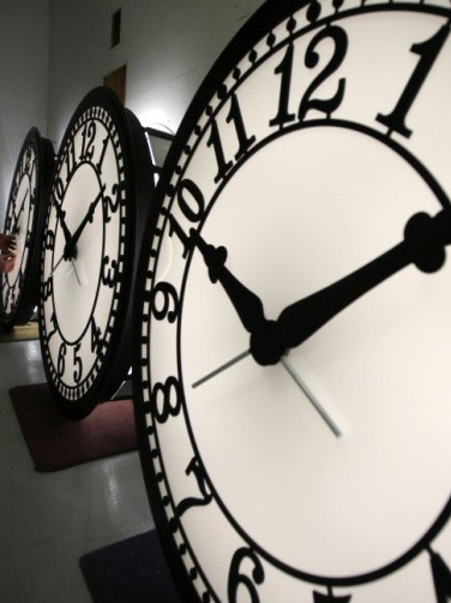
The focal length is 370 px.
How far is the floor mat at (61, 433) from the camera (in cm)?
114.8
